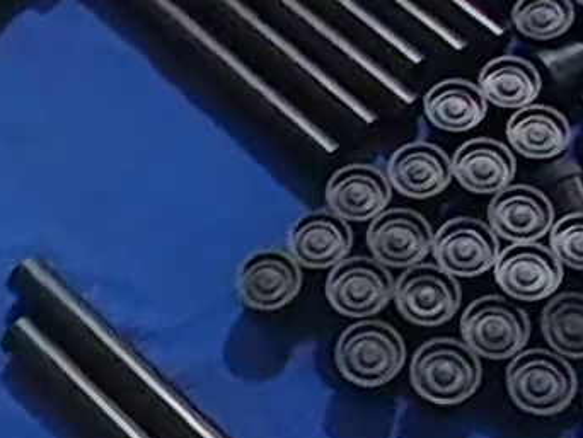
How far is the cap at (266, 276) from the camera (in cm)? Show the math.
Edge pixels: (236, 280), (303, 280)
Real span: about 3.7 cm
Apparent span = 303 - 236 = 67 px
Focal length: about 980 px
Distance = focal length * real span / apparent span = 980 * 3.7 / 67 = 54.1 cm
